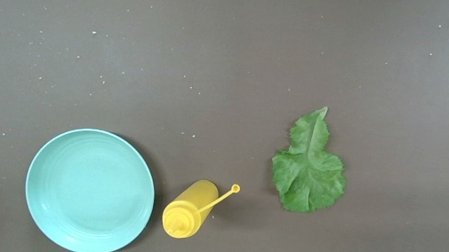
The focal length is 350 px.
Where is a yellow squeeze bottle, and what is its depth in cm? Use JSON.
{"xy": [186, 214], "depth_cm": 40.2}
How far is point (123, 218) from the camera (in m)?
0.549
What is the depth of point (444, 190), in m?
0.549
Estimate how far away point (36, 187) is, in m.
0.534
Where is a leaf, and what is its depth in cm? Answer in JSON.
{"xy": [308, 172], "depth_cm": 53.3}
